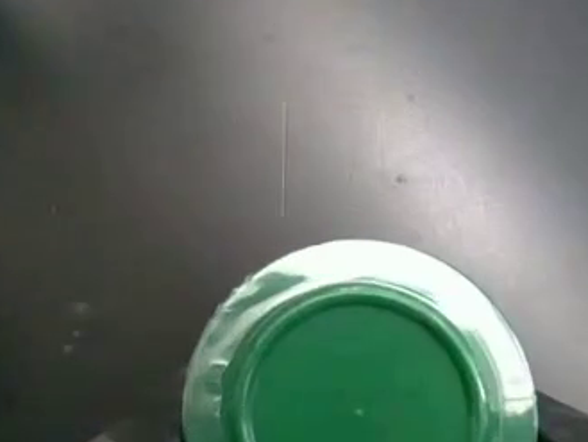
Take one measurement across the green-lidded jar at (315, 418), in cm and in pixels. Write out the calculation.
Real size ≈ 4.6 cm
Edges: (184, 418), (535, 418)
Size in the image = 535 − 184 = 351 px
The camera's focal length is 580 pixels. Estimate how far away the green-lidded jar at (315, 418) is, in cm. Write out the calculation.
Distance = focal length × real size ÷ size in the image = 580 × 4.6 ÷ 351 = 7.6 cm
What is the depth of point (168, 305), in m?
0.182
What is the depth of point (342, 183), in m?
0.180
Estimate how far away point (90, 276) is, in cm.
18.6
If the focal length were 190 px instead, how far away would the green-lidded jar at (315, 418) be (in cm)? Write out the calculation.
Distance = focal length × real size ÷ size in the image = 190 × 4.6 ÷ 351 = 2.5 cm
